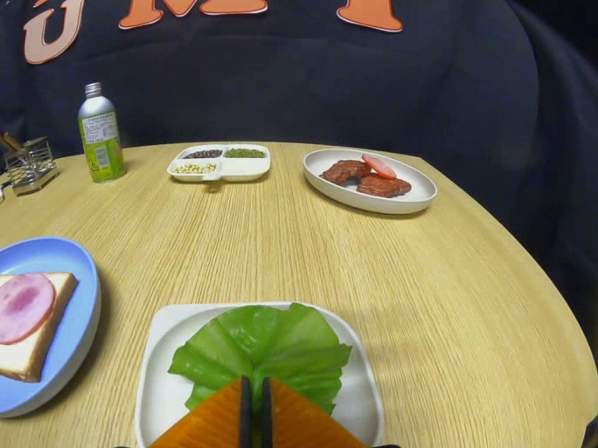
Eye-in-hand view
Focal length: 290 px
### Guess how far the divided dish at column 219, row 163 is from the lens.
~0.427 m

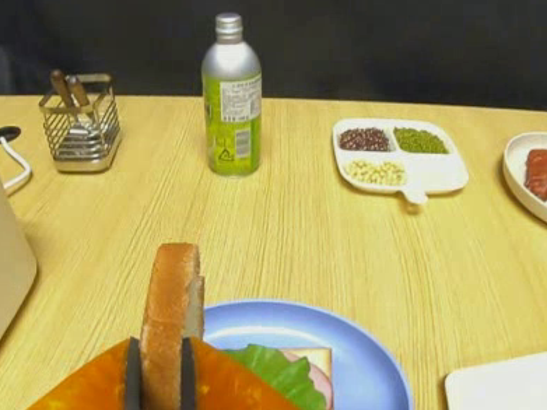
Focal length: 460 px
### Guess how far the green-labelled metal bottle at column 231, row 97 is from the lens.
~0.453 m

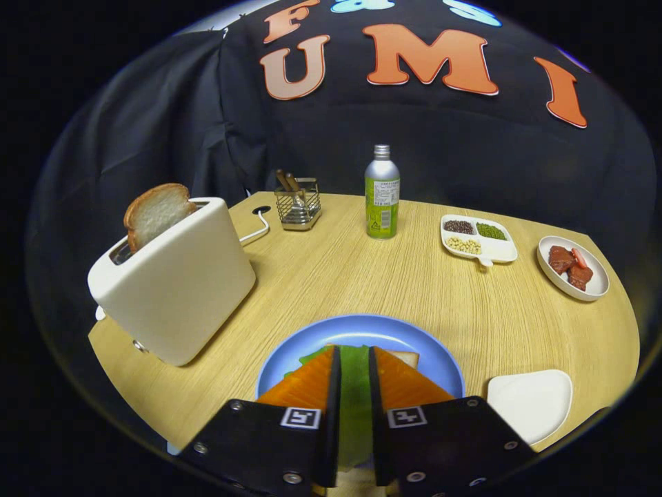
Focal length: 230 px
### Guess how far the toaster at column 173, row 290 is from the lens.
~0.190 m

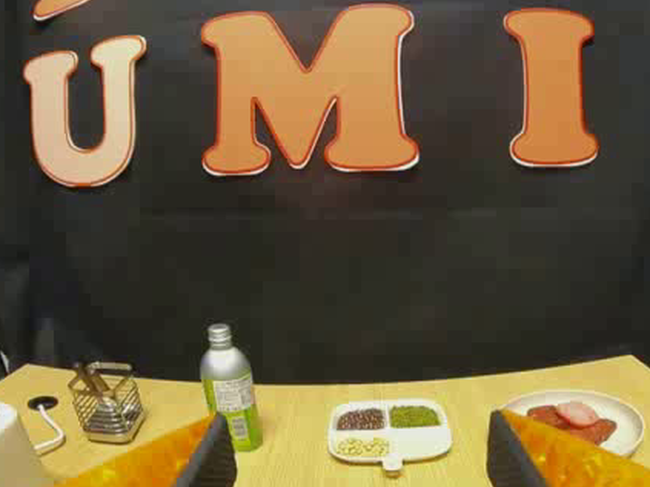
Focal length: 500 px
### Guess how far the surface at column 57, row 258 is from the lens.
~0.937 m

